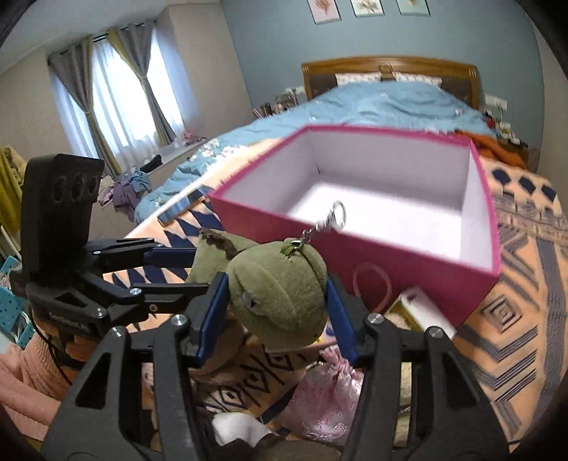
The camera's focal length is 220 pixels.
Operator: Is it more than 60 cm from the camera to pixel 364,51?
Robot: yes
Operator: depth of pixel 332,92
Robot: 162.5 cm
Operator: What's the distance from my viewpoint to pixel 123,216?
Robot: 176.2 cm
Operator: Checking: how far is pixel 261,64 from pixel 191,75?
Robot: 86.6 cm
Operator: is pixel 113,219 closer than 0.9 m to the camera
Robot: no
